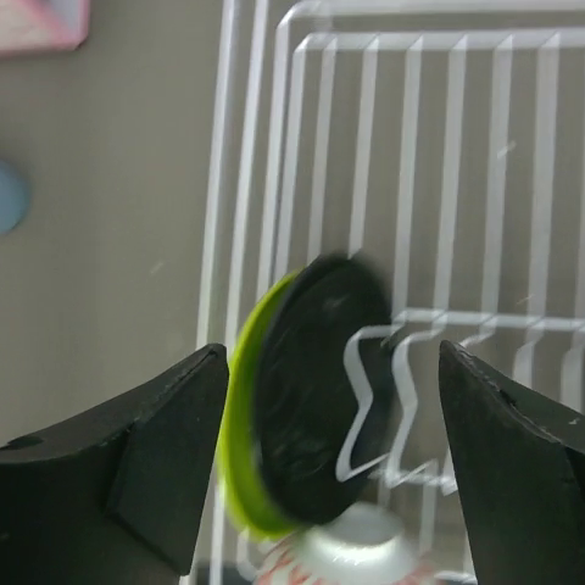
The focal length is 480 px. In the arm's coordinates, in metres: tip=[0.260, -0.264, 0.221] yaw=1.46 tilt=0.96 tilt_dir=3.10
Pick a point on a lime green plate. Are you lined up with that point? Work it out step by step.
Lime green plate: at (252, 511)
Going straight down, the gripper lands at: (353, 345)
Offset right in the picture ~ -0.048 m
Offset up in the picture ~ -0.081 m
Picture right, in the arm's axes = (cos(yaw), sin(yaw)) = (cos(1.46), sin(1.46)) = (0.111, 0.994)
Picture up, in the arm's axes = (-sin(yaw), cos(yaw)) = (-0.994, 0.111)
Move = offset right * picture right + offset up * picture up = -0.048 * (0.111, 0.994) + (-0.081) * (-0.994, 0.111) = (0.075, -0.057) m
Goal = tip + move = (0.260, -0.264) + (0.075, -0.057) = (0.335, -0.321) m
Length of the move = sqrt(0.075**2 + (-0.057)**2) = 0.094 m
Lined up (within 0.02 m)? 0.094 >= 0.02, so no
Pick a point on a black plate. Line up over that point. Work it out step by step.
Black plate: at (304, 395)
Going straight down, the gripper lands at: (353, 345)
Offset right in the picture ~ -0.024 m
Offset up in the picture ~ -0.024 m
Picture right, in the arm's axes = (cos(yaw), sin(yaw)) = (cos(1.46), sin(1.46)) = (0.111, 0.994)
Picture up, in the arm's axes = (-sin(yaw), cos(yaw)) = (-0.994, 0.111)
Move = offset right * picture right + offset up * picture up = -0.024 * (0.111, 0.994) + (-0.024) * (-0.994, 0.111) = (0.021, -0.027) m
Goal = tip + move = (0.260, -0.264) + (0.021, -0.027) = (0.281, -0.291) m
Length of the move = sqrt(0.021**2 + (-0.027)**2) = 0.034 m
Already lined up (within 0.02 m)? 0.034 >= 0.02, so no
